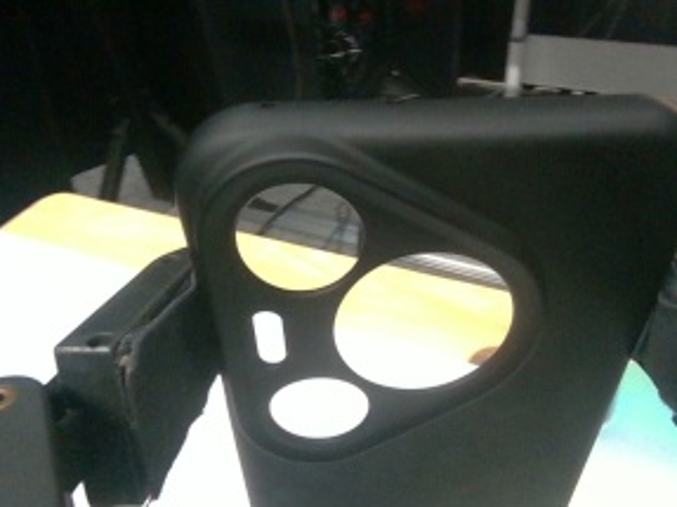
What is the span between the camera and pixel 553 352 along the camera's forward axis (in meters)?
0.084

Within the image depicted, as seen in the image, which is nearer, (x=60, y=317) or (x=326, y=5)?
(x=60, y=317)

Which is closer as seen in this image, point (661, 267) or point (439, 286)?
point (661, 267)

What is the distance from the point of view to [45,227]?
1.859 ft

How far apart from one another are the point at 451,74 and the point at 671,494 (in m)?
1.454

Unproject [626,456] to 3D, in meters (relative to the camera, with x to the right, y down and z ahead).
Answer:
(0.177, 0.125, 0.302)

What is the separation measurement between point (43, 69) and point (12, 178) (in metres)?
0.276

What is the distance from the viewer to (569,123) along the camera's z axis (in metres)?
0.067

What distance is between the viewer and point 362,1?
1.808m

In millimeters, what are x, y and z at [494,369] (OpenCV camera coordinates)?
(27, 20, 86)

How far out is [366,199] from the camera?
0.232 ft

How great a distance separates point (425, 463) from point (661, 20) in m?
1.784

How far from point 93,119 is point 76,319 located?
1.206 m

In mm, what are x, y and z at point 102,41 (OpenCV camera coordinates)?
(-587, -533, 1314)

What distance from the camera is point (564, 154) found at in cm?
6.8

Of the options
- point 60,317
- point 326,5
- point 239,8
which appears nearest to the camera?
point 60,317

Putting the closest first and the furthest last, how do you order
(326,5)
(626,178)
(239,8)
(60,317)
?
(626,178) < (60,317) < (239,8) < (326,5)

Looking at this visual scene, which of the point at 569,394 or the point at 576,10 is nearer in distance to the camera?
the point at 569,394

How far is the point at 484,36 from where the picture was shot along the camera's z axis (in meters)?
1.666

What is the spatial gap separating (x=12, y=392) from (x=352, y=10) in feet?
6.501

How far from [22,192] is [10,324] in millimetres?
1044

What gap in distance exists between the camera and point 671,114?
2.67 inches

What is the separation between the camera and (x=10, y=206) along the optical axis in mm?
1306
